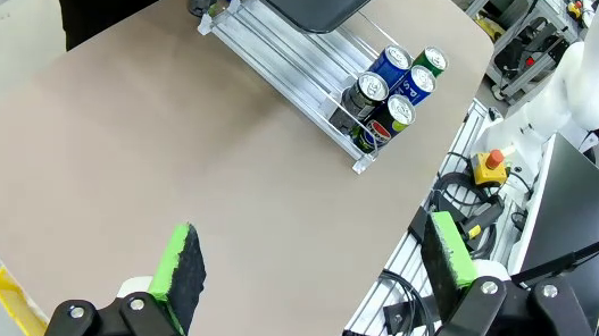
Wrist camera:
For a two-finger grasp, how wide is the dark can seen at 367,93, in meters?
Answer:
Approximately 0.053 m
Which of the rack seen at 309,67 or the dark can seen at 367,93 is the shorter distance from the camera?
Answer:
The dark can
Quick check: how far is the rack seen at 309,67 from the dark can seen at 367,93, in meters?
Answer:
Approximately 0.175 m
